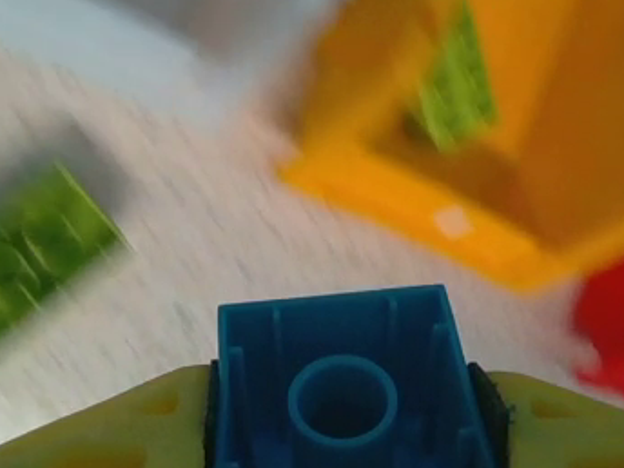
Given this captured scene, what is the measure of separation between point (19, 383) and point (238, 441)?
0.575 ft

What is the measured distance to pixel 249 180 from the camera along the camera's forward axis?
0.836ft

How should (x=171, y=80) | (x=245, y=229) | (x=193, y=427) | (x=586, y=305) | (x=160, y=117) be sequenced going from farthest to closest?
(x=586, y=305)
(x=245, y=229)
(x=160, y=117)
(x=171, y=80)
(x=193, y=427)

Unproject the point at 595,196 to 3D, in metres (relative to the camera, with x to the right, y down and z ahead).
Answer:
(0.104, -0.014, 0.254)

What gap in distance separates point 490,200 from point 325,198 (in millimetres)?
92

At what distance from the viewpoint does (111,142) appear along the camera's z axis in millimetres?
232

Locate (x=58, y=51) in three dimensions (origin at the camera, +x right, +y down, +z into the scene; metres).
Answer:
(-0.068, -0.049, 0.189)

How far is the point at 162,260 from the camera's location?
0.248 m

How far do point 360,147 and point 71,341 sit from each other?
0.376 ft

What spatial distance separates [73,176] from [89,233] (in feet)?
0.083

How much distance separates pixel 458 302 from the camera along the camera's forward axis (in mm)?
306

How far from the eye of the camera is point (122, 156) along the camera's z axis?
235 mm

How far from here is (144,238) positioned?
0.800 feet

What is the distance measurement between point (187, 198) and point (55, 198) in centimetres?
5.0

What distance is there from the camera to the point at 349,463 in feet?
0.287

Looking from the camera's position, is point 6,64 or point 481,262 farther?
point 481,262

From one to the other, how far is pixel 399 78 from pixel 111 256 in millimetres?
116

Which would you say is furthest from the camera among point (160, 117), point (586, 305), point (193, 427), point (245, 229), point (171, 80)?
point (586, 305)

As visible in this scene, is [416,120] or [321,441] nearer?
[321,441]

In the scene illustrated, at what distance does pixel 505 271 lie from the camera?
10.59 inches

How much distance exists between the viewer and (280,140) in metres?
0.256

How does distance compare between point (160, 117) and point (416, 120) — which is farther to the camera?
point (416, 120)

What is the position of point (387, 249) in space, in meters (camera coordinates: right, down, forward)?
(0.030, 0.006, 0.285)
